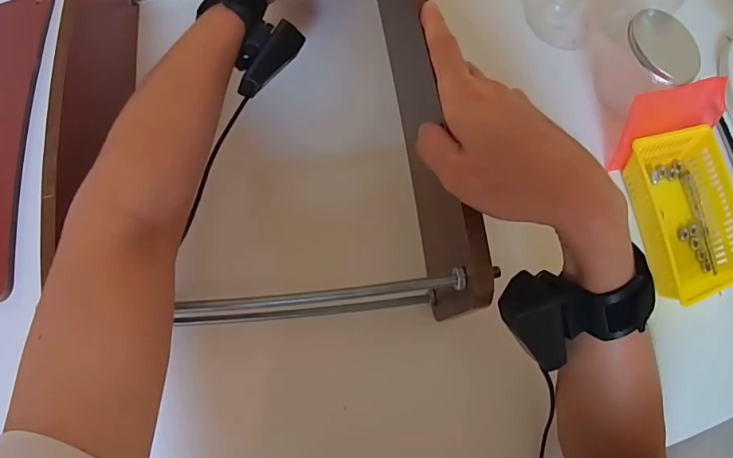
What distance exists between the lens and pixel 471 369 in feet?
1.449

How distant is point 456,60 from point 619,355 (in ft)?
0.688

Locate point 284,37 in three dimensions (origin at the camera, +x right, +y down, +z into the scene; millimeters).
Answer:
(-68, -162, 389)

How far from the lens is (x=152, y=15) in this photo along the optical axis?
495 mm

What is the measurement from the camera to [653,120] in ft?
1.301

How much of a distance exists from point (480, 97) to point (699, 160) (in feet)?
1.105

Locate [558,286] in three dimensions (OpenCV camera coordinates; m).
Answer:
(0.111, 0.035, 0.269)

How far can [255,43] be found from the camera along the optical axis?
0.370 metres

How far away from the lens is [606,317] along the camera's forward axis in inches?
10.02

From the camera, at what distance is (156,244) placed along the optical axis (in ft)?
0.873

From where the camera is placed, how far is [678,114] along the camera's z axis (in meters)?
0.397

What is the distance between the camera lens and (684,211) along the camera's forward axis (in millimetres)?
442

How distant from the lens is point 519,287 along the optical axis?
0.893 ft

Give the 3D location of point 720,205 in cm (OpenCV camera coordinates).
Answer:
(37.0, -1.3, 41.4)
